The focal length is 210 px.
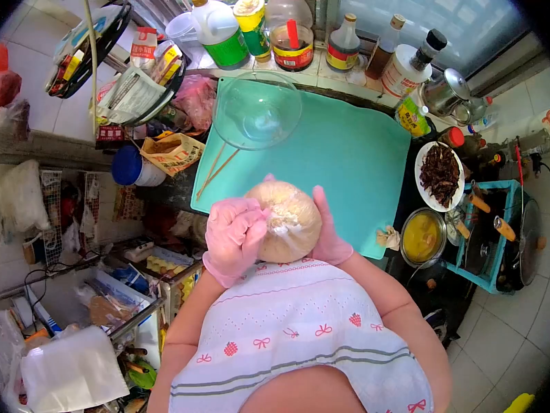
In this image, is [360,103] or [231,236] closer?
[231,236]

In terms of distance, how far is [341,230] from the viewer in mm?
659

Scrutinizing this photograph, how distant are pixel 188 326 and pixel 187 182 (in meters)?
0.528

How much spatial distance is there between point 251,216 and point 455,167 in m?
0.684

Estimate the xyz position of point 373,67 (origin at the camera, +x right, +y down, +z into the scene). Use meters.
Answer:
(0.290, -0.403, 0.468)

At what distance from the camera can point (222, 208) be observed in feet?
0.909

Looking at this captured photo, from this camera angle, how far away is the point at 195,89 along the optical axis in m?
0.587

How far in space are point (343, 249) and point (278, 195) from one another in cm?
15.7

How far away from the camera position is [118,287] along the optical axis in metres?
0.633

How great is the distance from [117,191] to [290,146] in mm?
908

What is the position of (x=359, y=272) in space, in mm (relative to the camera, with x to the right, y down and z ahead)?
(150, 114, 341)

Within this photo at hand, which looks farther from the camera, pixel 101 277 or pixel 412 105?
pixel 101 277

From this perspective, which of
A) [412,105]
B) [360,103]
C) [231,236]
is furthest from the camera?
[360,103]

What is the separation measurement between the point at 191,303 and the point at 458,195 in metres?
0.813

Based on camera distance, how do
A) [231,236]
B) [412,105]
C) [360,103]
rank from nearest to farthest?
[231,236] → [412,105] → [360,103]

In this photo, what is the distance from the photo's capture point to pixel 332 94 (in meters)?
0.600

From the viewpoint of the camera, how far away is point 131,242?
32.02 inches

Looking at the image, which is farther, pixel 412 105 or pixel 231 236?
pixel 412 105

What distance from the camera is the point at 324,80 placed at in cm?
54.8

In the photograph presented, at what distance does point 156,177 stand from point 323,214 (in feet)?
2.014

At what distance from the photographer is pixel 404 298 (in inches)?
13.14

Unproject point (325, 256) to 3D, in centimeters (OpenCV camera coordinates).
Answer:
(8.8, 8.5, 34.9)

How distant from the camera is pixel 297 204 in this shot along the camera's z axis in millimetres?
298
